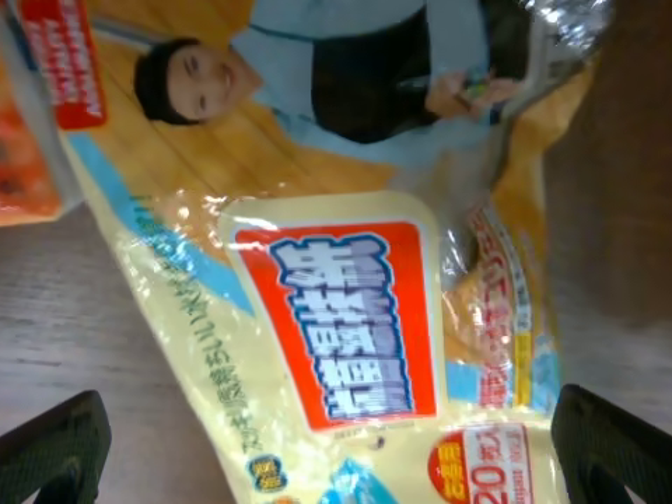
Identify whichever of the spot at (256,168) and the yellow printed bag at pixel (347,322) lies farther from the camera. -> the yellow printed bag at pixel (347,322)
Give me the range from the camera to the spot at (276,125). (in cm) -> 9.1 centimetres
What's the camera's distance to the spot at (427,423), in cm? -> 15.1 centimetres
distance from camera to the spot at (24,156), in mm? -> 108 millimetres
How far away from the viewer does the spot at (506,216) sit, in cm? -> 11.2 centimetres
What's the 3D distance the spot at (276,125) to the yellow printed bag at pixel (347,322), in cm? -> 5.7 centimetres
